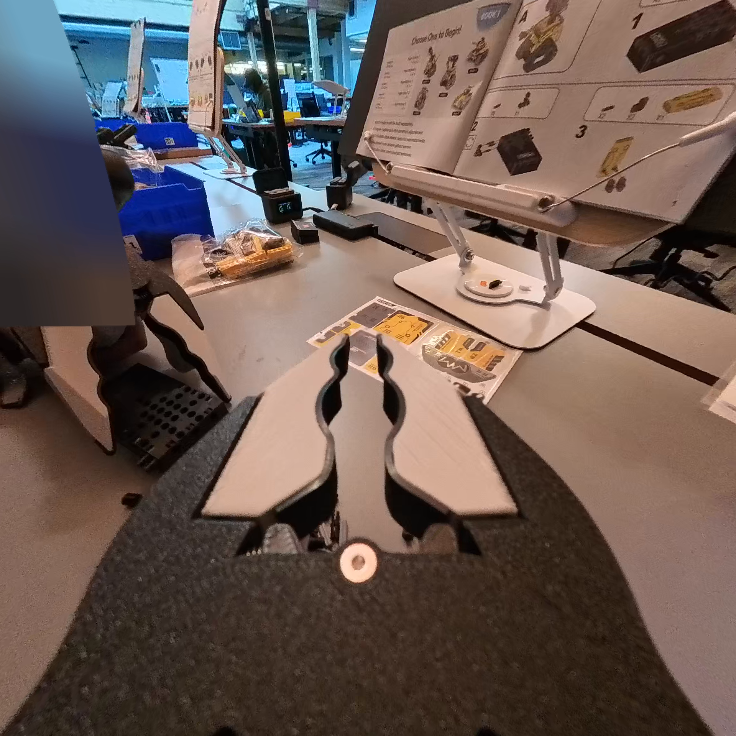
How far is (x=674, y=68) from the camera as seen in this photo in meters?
0.18

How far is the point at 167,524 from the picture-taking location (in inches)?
2.43

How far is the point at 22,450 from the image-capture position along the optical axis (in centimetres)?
23.5

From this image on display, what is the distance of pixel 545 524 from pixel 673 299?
1.674 feet

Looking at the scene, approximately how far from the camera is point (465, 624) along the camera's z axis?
45mm

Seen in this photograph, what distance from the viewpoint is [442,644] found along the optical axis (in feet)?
0.14

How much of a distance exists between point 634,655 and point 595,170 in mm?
270

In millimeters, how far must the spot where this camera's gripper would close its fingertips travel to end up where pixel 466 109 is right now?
269

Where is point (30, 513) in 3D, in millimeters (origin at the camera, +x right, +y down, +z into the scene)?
(-217, 94, 199)

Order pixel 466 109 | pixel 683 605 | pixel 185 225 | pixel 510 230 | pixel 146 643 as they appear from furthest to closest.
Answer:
pixel 510 230 > pixel 185 225 > pixel 466 109 > pixel 683 605 > pixel 146 643

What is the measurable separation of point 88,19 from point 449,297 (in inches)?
284.88

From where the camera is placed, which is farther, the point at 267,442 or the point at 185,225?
the point at 185,225

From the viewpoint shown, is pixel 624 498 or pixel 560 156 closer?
pixel 624 498

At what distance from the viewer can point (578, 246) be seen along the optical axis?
2.44 meters

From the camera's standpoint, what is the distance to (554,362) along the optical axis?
30.9 centimetres

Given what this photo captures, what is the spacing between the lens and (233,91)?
3672 mm

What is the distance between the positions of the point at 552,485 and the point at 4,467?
0.34 metres

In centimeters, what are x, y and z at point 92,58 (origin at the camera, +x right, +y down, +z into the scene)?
(-390.8, -439.7, 438.1)

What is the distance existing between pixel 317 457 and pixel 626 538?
8.47 inches

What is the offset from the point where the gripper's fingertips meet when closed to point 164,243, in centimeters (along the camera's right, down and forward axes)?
(-33.2, -18.9, 35.1)

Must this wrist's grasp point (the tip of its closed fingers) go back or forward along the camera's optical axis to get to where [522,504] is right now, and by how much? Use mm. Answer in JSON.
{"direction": "back", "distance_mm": 87}

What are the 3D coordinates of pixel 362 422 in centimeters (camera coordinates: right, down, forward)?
(-0.5, 4.4, 25.3)

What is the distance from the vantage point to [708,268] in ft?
6.67

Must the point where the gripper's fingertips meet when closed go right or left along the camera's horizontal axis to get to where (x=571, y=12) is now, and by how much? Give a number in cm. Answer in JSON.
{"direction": "right", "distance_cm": 14.2}

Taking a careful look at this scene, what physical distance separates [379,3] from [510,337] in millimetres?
433

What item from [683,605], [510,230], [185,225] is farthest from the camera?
[510,230]

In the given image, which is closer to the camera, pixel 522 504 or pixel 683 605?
pixel 522 504
